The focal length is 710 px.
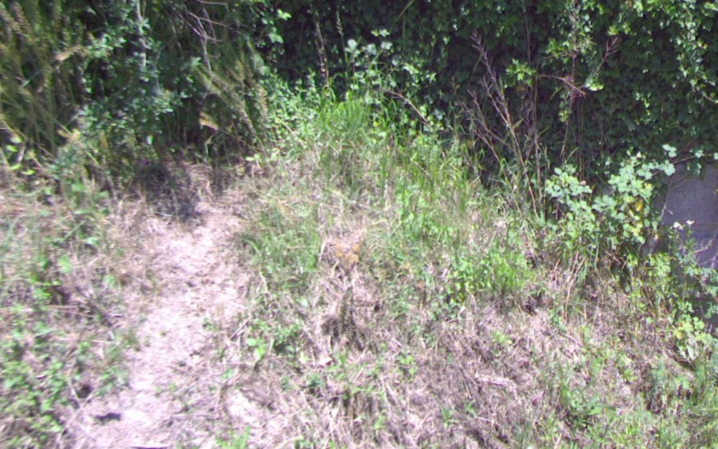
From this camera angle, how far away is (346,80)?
405 centimetres

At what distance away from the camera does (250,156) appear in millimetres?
3590

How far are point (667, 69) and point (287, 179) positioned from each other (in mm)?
2210

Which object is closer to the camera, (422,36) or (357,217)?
(357,217)

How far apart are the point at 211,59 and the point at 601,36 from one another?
7.00ft

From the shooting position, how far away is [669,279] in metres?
3.82

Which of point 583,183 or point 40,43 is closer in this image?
point 40,43

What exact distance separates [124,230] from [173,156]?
72 cm

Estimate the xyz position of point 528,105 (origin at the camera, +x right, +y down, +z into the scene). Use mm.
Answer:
(1001, -673, 4070)

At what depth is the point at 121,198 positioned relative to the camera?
300cm

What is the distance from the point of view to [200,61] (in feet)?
11.3

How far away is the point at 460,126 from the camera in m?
4.08

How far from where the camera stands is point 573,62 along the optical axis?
392cm

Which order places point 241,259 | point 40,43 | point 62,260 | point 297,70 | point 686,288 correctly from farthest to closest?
point 297,70 → point 686,288 → point 40,43 → point 241,259 → point 62,260

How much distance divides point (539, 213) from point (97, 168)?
2.30m

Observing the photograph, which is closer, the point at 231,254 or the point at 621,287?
the point at 231,254

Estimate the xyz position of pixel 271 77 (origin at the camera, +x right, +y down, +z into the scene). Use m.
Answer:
(-0.51, -0.84, 4.27)

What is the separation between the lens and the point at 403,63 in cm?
414

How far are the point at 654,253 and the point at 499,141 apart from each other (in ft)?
3.59

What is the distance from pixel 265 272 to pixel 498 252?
1287mm

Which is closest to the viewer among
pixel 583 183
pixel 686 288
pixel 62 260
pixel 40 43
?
pixel 62 260

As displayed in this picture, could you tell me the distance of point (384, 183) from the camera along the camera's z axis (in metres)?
3.59

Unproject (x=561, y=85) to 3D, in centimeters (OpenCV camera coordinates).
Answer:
(117, -77, 396)
